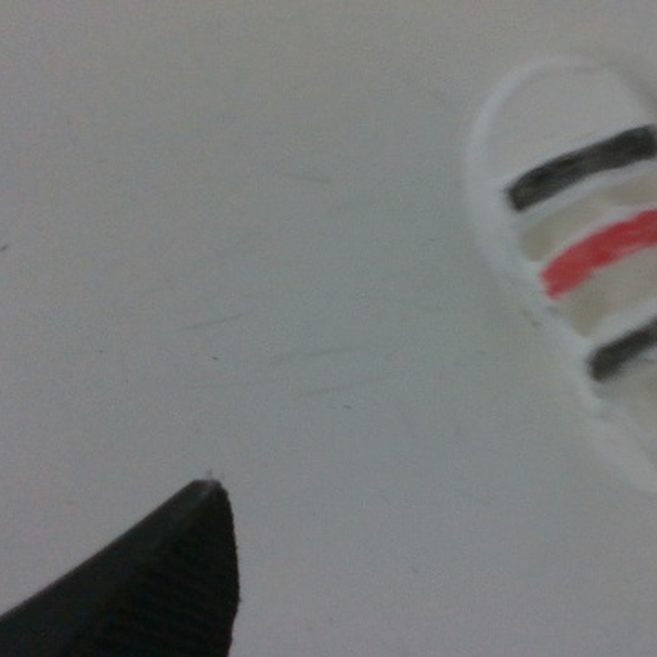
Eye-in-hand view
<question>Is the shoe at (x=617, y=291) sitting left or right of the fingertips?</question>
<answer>right</answer>
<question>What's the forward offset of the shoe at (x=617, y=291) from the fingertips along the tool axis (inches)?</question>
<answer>3.5 in</answer>
